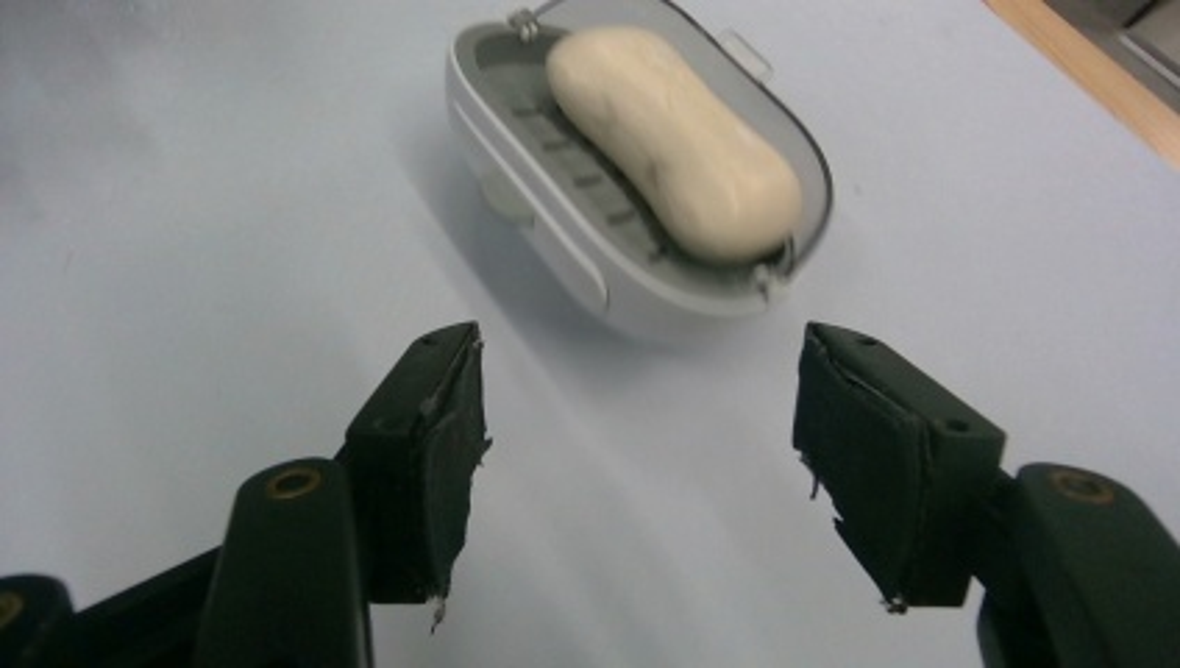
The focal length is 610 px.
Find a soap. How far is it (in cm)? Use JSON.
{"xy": [713, 179], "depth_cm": 16.0}
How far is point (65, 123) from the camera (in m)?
0.228
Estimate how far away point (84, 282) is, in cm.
20.6
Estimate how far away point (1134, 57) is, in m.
0.284
